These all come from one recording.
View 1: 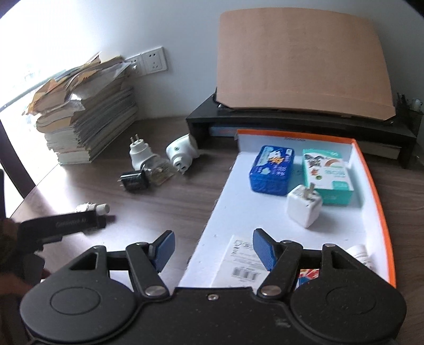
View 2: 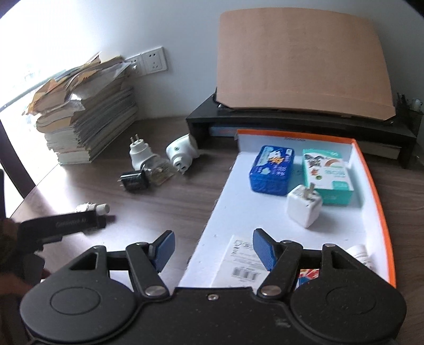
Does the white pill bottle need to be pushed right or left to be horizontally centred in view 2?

left

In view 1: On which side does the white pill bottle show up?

right

